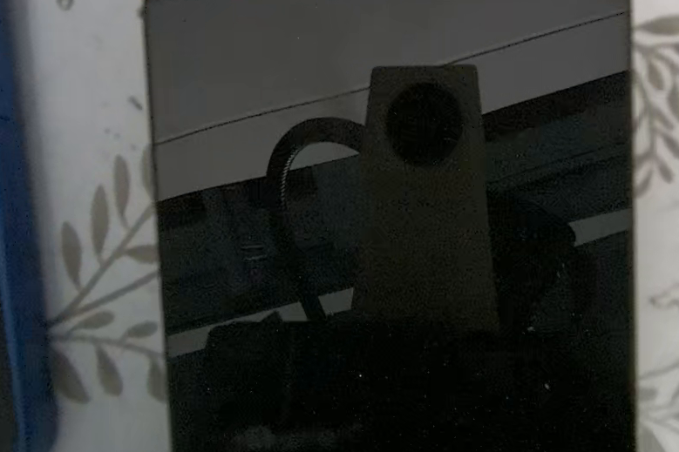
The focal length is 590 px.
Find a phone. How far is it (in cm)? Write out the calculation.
Location: (387, 64)
Endpoints: (163, 301), (631, 292)
Apparent span = √((631 − 163)² + (301 − 292)²) = 468 px
True span ≈ 7.0 cm
Depth = focal length × true span / apparent span = 590 × 7.0 / 468 = 8.8 cm
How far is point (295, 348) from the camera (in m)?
0.087
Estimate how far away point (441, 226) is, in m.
0.086
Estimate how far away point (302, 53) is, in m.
0.088
